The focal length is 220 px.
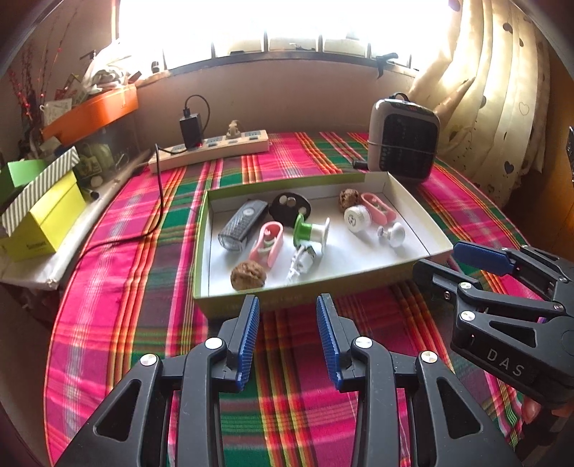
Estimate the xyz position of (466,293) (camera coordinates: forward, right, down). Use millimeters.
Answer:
(82, 90, 24)

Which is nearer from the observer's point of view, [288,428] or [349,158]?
[288,428]

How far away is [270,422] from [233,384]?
87 mm

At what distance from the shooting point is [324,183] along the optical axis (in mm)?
266

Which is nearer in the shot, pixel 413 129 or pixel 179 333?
pixel 179 333

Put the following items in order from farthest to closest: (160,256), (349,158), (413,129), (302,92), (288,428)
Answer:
(302,92) > (349,158) > (413,129) > (160,256) > (288,428)

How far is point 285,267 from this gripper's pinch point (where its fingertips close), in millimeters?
77

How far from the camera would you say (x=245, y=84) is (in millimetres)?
449

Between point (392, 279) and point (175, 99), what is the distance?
2.058 feet

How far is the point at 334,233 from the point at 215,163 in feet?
0.90

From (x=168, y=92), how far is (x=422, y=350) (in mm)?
708

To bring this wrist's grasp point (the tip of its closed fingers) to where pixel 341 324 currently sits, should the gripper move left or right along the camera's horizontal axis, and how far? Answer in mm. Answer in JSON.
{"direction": "right", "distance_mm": 24}

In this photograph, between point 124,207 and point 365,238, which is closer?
point 365,238

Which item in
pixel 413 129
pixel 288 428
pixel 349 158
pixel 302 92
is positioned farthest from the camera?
pixel 302 92

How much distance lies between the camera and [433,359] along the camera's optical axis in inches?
2.40

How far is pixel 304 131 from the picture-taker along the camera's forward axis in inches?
19.72

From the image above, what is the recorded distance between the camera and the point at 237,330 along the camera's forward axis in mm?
87

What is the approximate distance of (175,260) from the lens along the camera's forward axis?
0.22 meters

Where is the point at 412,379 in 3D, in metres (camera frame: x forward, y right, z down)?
(0.061, 0.046, 0.050)

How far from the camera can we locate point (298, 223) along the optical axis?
0.20 meters

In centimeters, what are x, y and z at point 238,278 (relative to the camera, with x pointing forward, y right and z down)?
(17.4, -3.9, 2.8)

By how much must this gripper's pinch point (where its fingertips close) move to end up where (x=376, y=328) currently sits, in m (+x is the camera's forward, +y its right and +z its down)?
(0.031, 0.073, 0.034)

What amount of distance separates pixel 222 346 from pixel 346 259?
6.35 inches

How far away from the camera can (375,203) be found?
9.96 inches

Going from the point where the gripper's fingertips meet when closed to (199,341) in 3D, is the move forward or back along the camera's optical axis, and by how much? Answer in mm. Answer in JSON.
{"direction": "forward", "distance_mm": 25}

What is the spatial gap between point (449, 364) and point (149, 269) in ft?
1.01

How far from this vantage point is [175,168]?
387 mm
